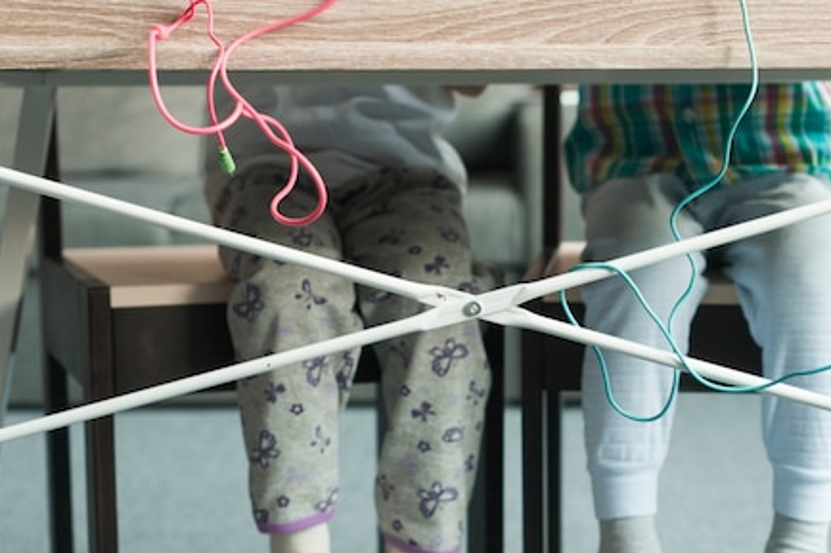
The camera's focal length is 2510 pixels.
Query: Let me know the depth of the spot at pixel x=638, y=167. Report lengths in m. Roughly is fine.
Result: 2.3 metres.
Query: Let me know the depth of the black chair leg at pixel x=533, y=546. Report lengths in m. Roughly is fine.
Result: 2.1 metres.
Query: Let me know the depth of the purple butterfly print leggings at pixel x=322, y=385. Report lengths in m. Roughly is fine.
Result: 2.0 metres.
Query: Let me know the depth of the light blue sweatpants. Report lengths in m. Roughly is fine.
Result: 2.1 metres.
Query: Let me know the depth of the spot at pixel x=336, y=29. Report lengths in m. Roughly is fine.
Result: 1.7 metres.
